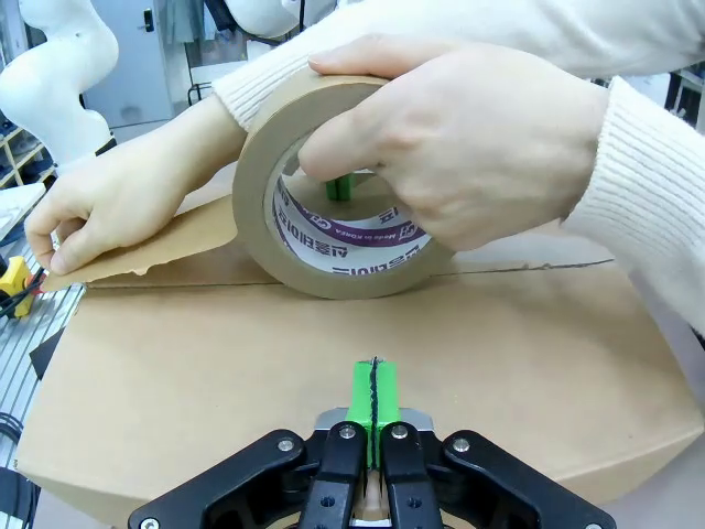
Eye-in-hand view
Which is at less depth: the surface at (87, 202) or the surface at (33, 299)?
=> Of the surface at (87, 202) and the surface at (33, 299), nearest the camera position is the surface at (87, 202).
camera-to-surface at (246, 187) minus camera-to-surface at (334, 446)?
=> The extra depth of the surface at (246, 187) over the surface at (334, 446) is 79 millimetres.
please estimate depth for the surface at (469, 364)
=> The surface at (469, 364) sits 173 millimetres from the camera.
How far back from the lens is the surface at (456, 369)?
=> The camera sees the surface at (456, 369) at a depth of 171 millimetres.
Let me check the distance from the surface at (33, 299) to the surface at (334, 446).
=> Straight-line distance, the surface at (33, 299) to the surface at (334, 446): 729 millimetres.
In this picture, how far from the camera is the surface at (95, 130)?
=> The image puts the surface at (95, 130) at a depth of 503 millimetres.
